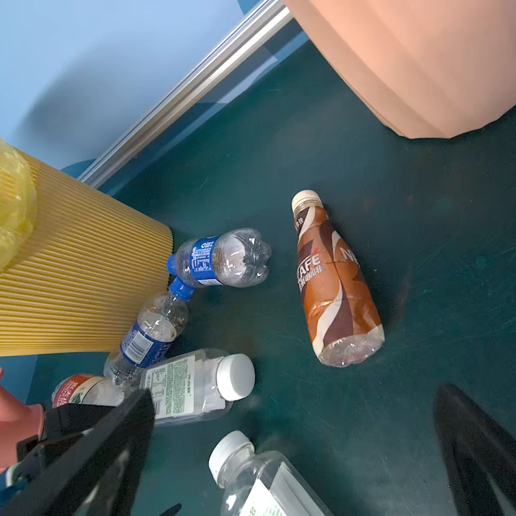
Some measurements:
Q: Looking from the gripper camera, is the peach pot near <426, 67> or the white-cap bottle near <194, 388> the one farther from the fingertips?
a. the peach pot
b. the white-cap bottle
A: b.
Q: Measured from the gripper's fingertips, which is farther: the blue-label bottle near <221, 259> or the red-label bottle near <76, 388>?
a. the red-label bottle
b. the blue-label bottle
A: a.
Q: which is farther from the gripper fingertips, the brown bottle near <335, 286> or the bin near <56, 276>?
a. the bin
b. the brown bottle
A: a.
